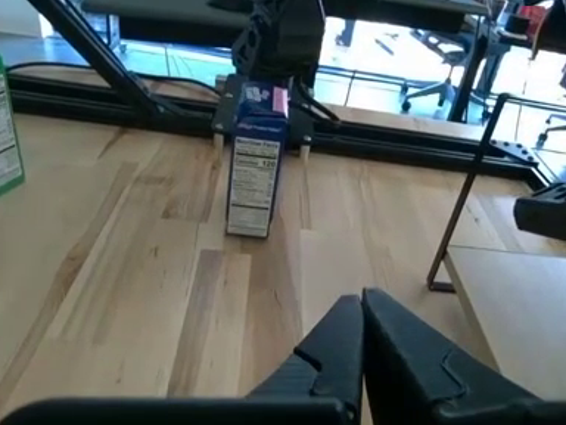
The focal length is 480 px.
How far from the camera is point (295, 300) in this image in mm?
386

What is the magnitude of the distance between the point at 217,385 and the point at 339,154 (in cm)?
38.3

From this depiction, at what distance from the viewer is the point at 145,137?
58.7 cm

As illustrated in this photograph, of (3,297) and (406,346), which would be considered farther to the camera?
(3,297)

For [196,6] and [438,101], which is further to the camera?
[438,101]

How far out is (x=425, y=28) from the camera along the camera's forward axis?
0.993m

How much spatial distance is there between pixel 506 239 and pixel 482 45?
2273 millimetres

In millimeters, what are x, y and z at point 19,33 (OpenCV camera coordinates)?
(-1781, -1215, 3385)

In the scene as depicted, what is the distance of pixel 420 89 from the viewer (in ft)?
10.950

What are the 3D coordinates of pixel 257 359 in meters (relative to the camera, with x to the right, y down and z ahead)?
(-0.017, 0.102, 0.331)

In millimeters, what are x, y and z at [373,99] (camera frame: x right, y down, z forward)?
(618, -762, 3219)

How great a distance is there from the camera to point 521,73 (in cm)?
324.9

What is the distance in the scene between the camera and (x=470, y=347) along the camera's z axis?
36.6 cm

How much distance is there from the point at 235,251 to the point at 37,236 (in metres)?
0.163

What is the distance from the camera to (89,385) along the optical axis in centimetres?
29.9

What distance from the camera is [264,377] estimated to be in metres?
0.320

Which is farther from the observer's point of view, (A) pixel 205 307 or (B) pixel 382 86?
(B) pixel 382 86

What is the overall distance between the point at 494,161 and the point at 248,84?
382 millimetres

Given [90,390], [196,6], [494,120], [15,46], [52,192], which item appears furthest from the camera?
[15,46]

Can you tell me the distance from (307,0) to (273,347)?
13.90 inches

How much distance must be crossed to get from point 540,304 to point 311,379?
34.9 centimetres

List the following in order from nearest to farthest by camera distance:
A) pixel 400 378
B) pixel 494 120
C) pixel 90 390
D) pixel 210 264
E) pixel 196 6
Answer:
pixel 400 378 → pixel 90 390 → pixel 494 120 → pixel 210 264 → pixel 196 6

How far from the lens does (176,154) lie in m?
0.563
